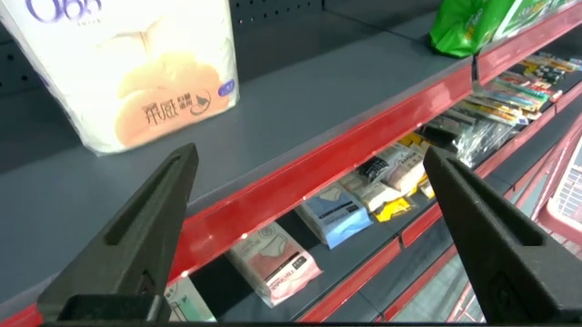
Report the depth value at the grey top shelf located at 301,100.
335 millimetres
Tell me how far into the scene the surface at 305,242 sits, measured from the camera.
671 millimetres
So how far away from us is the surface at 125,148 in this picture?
278 millimetres
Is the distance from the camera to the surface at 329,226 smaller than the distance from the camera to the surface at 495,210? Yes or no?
No
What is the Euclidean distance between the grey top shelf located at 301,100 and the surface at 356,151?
83 millimetres
